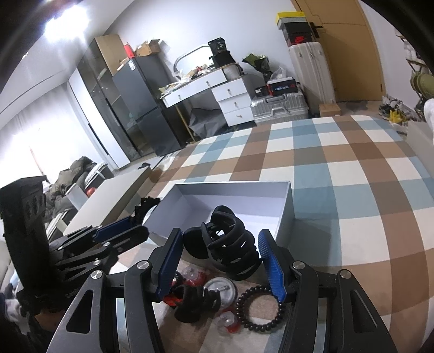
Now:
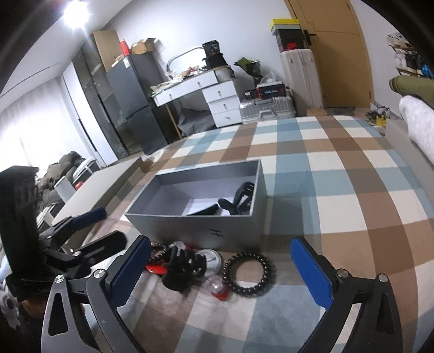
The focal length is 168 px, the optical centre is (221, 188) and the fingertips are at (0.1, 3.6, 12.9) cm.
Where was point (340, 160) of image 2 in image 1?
[363, 172]
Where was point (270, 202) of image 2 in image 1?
[297, 226]
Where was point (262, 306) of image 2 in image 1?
[274, 343]
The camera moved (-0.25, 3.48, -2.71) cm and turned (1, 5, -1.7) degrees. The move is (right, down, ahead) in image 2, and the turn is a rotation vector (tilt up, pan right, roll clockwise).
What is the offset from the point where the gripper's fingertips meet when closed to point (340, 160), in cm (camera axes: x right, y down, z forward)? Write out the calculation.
In image 1: (363, 172)
Lens distortion: too large to triangulate
Depth ≈ 24.9 cm
Right of the camera ≈ 21.8 cm
Down from the camera ≈ -5.1 cm
From the fingertips = (right, down, depth) - fingertips = (21.8, -5.1, 24.9) - (0.1, 3.6, 12.9) = (21.7, -8.7, 12.0) cm
Between the fingers? no
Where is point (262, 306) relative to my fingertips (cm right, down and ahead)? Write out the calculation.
In image 1: (274, 343)
Lens distortion: too large to triangulate
Depth ≈ 12.9 cm
Right of the camera ≈ 3.9 cm
Down from the camera ≈ 11.4 cm
From the fingertips = (right, down, depth) - fingertips = (3.9, 11.4, 12.9) - (0.1, 3.6, 12.9) = (3.8, 7.8, 0.0) cm
Between the fingers? no
